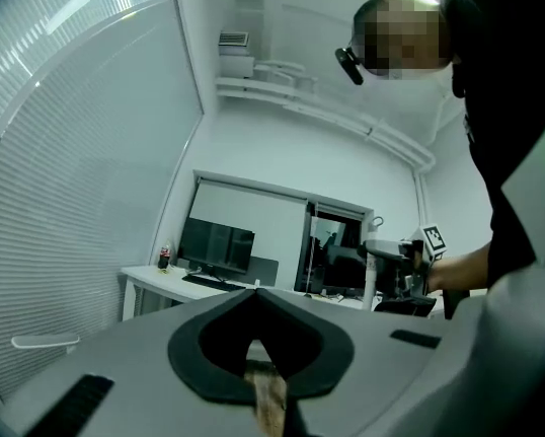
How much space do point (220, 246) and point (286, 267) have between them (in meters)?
0.720

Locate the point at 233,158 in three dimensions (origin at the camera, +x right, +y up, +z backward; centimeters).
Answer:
(-41.5, 65.5, -155.5)

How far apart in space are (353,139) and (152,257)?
275.0 centimetres

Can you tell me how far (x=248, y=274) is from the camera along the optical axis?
1258mm

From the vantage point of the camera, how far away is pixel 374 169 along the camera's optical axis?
1.892 metres

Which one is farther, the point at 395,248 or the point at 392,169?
the point at 392,169

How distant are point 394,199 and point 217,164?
2334mm

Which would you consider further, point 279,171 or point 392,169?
point 392,169

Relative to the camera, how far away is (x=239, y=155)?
62.01 inches

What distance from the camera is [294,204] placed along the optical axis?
5.588 feet

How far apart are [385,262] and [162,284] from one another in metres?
0.949

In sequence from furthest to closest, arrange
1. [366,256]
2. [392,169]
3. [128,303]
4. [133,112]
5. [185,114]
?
[392,169], [185,114], [128,303], [133,112], [366,256]

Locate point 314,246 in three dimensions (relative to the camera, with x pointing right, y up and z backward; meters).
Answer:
(0.494, -0.330, -1.754)

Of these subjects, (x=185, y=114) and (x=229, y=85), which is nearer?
(x=185, y=114)

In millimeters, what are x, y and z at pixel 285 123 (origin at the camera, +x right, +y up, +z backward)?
(186, 1235, -1798)

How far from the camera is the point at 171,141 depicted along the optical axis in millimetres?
971

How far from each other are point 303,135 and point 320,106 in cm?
41.8

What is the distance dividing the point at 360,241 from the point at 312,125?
1.659 meters

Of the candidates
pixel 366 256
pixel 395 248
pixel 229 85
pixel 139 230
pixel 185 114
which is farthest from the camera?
pixel 229 85

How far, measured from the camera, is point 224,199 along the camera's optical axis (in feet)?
5.175

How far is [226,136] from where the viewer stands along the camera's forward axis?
5.277ft

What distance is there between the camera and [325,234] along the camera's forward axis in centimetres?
183.3

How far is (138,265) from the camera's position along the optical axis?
0.839 m
